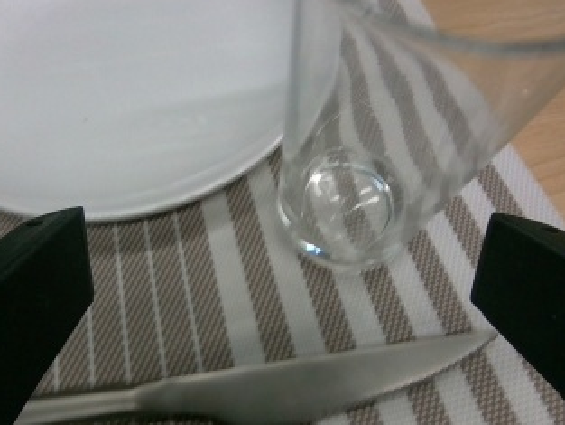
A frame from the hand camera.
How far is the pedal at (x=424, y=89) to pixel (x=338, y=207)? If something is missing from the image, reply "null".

null

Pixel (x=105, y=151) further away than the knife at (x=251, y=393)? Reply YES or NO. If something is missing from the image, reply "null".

YES.

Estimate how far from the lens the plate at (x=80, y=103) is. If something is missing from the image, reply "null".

18.1 centimetres.

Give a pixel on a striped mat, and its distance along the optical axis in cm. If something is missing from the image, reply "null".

(x=224, y=284), 15.6 centimetres

